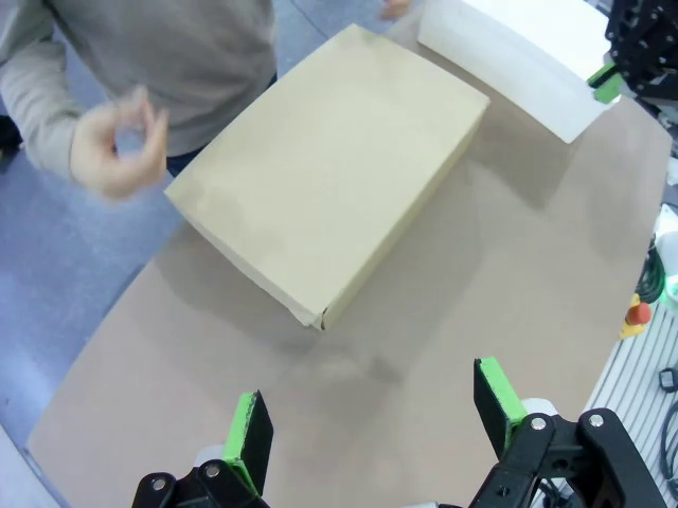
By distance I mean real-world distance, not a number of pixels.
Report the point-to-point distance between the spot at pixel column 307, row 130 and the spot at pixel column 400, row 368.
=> 30.1 centimetres
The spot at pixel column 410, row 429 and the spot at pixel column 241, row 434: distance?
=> 37.7 centimetres
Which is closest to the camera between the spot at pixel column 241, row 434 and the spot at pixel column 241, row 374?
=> the spot at pixel column 241, row 434
